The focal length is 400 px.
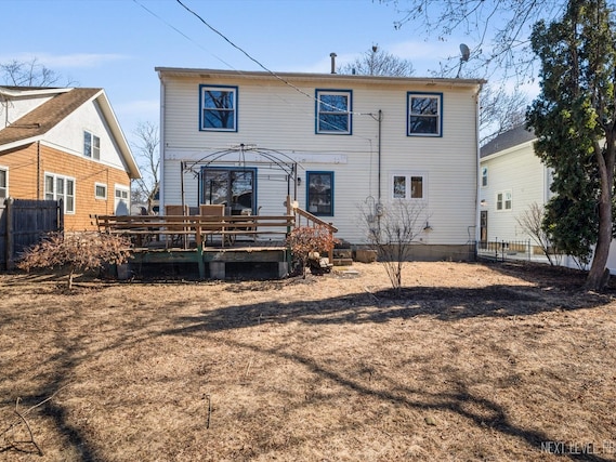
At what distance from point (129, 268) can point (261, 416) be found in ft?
22.3

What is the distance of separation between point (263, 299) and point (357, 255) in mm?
5581

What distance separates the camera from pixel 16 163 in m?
13.3

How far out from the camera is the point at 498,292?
7.17 metres

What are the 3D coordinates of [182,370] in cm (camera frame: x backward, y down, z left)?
(-375, 130, 117)

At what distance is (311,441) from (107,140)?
20141 mm

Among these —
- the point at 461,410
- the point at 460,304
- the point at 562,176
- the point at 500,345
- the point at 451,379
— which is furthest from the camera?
the point at 562,176

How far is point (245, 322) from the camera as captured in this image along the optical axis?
17.4ft

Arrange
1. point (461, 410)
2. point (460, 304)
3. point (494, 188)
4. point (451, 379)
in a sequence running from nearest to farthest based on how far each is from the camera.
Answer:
point (461, 410) → point (451, 379) → point (460, 304) → point (494, 188)

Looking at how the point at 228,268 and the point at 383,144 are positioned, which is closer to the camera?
the point at 228,268

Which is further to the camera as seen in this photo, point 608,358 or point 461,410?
point 608,358

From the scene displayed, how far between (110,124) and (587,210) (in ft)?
64.5

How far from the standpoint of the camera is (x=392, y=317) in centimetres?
549

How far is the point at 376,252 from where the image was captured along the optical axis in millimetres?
11610

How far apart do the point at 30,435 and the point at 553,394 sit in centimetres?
391

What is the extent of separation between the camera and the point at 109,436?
2697 mm

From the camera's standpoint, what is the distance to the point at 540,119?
805 cm

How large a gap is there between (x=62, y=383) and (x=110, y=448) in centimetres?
127

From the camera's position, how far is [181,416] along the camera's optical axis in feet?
9.67

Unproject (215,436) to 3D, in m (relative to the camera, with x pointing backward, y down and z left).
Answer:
(-2.68, 1.38, 0.61)

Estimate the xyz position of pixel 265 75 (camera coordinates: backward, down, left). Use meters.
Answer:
(-12.36, -4.82, 1.30)

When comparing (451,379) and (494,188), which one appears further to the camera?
(494,188)

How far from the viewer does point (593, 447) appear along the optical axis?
8.28 ft
